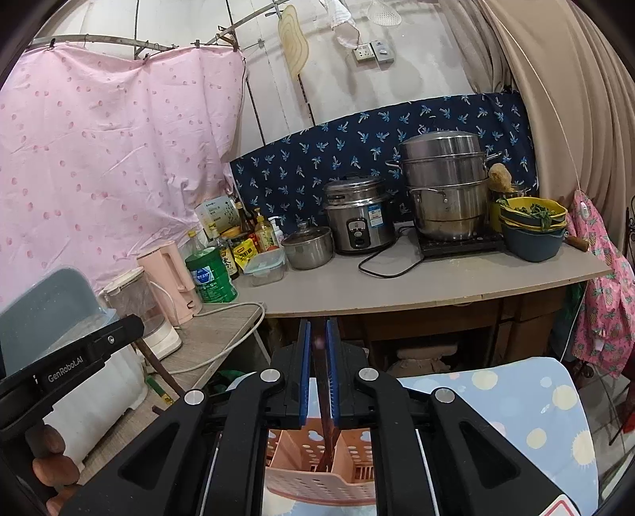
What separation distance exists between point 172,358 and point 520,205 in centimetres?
111.0

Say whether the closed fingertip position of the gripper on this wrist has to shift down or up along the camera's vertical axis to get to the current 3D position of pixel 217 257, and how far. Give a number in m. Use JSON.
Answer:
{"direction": "up", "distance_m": 0.068}

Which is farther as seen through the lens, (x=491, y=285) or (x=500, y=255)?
(x=500, y=255)

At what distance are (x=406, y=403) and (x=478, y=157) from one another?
74.6 cm

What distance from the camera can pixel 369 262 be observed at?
80.2cm

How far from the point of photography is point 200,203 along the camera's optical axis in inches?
40.53

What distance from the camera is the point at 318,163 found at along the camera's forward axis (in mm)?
1038

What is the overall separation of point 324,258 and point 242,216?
0.469 m

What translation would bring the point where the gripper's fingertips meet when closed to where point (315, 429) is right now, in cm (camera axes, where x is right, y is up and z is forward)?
(-0.5, -13.9, 9.4)

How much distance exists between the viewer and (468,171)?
1.854 feet

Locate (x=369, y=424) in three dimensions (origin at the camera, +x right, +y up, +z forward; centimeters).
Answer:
(1.5, -4.7, 6.1)

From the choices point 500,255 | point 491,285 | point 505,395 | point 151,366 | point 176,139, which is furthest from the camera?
point 176,139

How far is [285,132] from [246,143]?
0.236 m

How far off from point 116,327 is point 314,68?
129.5cm

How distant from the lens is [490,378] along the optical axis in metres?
0.309

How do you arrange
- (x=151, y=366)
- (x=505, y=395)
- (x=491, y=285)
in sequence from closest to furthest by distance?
(x=505, y=395) < (x=151, y=366) < (x=491, y=285)

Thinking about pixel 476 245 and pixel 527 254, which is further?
pixel 476 245

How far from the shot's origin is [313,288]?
0.737m

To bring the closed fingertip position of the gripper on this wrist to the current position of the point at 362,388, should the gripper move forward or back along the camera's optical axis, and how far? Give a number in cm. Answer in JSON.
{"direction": "back", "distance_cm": 5.8}

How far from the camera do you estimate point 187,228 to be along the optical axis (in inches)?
36.37

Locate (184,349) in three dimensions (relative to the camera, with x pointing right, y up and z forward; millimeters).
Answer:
(-341, -208, 530)

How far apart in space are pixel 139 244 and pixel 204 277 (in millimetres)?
278

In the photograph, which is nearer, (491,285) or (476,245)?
(491,285)

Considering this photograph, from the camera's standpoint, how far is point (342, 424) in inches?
2.44

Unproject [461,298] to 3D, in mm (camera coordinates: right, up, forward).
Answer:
(328, -72, 498)

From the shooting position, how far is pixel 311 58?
0.893 meters

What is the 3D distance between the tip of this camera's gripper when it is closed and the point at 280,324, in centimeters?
75.2
